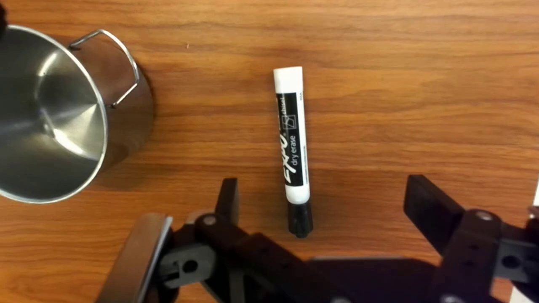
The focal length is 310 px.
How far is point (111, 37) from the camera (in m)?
0.21
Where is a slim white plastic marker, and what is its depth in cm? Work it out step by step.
Pixel: (294, 145)
Opposite edges: (287, 67), (299, 237)
Size in the image = sqrt((299 - 287)^2 + (237 - 67)^2) = 170 px
Actual size ≈ 13.0 cm
Distance from the camera = focal length * actual size / size in the image = 310 * 13.0 / 170 = 23.7 cm
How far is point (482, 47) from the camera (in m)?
0.21
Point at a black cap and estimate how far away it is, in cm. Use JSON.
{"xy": [300, 219], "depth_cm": 24.0}
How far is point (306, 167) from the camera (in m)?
0.23
